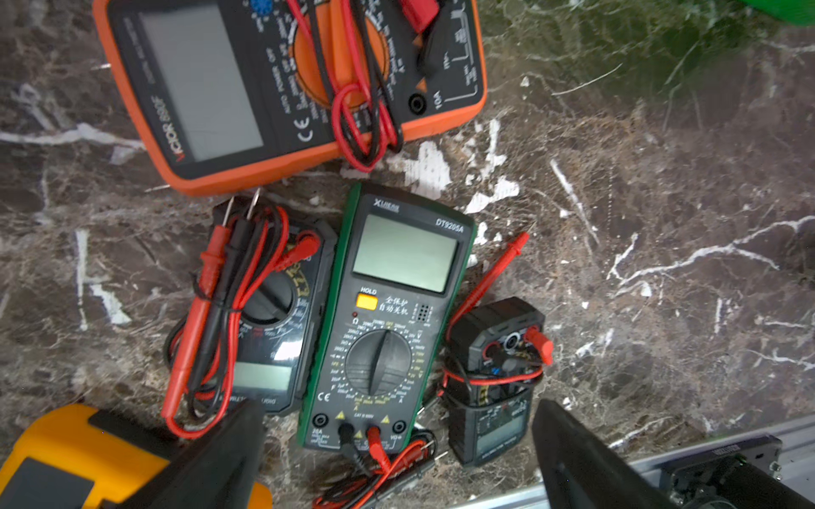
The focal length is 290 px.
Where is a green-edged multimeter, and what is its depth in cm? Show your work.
Location: (406, 239)
Edges: (325, 312), (439, 338)
Apparent size = √((439 - 325)² + (338 - 312)²) = 117 px
Physical size ≈ 7.7 cm
Distance = focal length × physical size / apparent size = 290 × 7.7 / 117 = 19.1 cm
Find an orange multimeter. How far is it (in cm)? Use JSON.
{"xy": [213, 64], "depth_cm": 12.3}
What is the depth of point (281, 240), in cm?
13.5
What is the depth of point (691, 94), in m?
0.243
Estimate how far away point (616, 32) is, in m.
0.214
